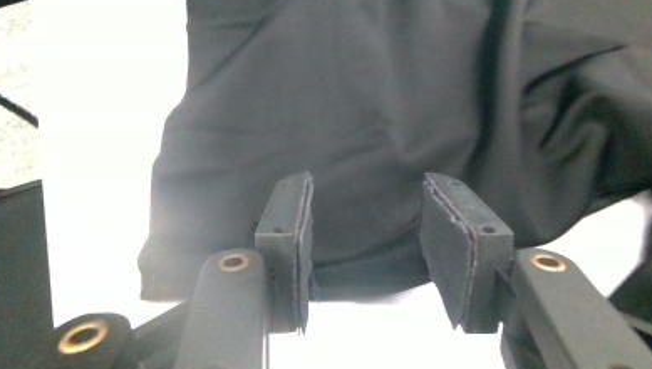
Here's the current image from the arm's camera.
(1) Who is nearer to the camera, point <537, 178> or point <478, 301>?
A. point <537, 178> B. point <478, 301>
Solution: B
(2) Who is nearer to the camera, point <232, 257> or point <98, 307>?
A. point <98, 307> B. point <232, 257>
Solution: B
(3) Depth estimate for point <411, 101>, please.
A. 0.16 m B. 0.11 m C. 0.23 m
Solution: A
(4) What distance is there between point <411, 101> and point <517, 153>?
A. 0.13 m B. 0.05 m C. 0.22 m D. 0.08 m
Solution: B
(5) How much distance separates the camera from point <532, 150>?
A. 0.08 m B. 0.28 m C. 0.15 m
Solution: C
